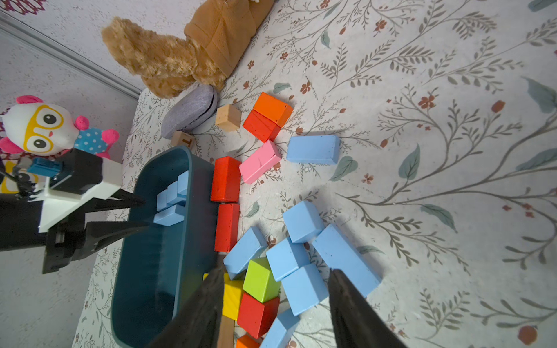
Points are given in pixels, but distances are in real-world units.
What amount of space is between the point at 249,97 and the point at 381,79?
8.06 inches

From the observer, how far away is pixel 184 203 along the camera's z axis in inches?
13.54

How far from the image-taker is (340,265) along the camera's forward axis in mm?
180

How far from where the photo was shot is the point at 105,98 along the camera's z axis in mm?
640

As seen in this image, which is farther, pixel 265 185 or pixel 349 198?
pixel 265 185

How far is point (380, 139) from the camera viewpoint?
20.3cm

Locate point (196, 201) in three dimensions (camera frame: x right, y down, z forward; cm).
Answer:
(-10.7, 3.9, 26.0)

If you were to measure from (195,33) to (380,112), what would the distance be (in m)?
0.290

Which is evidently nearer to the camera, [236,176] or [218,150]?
[236,176]

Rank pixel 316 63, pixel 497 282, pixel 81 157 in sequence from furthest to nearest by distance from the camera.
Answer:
pixel 316 63 → pixel 81 157 → pixel 497 282

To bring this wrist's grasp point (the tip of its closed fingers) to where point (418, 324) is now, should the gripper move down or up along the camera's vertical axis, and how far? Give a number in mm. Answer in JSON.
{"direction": "down", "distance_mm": 63}

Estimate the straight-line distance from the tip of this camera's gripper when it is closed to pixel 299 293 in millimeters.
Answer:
104

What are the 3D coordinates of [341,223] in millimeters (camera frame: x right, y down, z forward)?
(68, 52, 204)

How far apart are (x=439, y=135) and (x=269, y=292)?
0.715 ft

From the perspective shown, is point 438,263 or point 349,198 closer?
point 438,263

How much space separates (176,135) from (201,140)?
50 mm

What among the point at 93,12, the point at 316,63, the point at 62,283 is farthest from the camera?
the point at 62,283

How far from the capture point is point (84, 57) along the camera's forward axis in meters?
0.581

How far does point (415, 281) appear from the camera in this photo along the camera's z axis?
16.0cm

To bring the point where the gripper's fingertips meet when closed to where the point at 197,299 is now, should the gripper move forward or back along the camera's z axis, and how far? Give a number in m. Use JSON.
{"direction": "back", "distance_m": 0.023}

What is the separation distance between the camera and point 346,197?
0.208 meters

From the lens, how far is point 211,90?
1.186ft

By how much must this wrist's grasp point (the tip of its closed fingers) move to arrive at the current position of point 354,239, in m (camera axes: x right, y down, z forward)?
(0.077, 0.014, 0.098)

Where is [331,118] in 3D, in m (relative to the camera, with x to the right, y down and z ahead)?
(0.068, -0.060, 0.241)

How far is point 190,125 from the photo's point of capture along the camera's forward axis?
0.386 m

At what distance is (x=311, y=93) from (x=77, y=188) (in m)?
0.284
